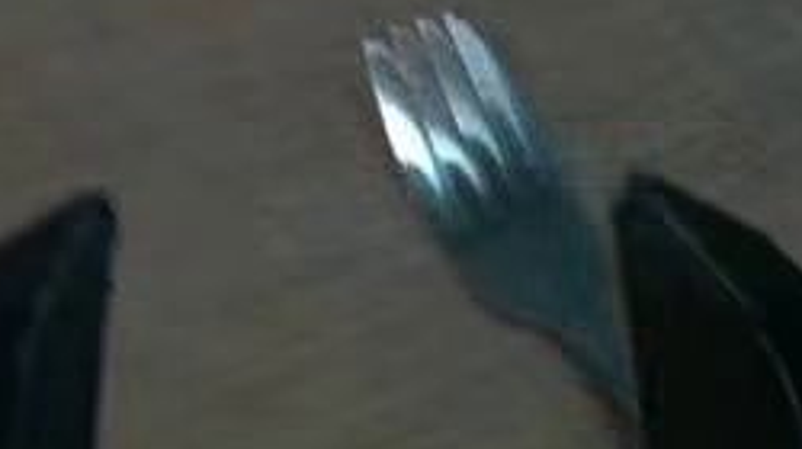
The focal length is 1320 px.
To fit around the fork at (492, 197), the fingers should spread 2.1 cm.
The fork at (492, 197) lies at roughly 20.3 cm from the camera.
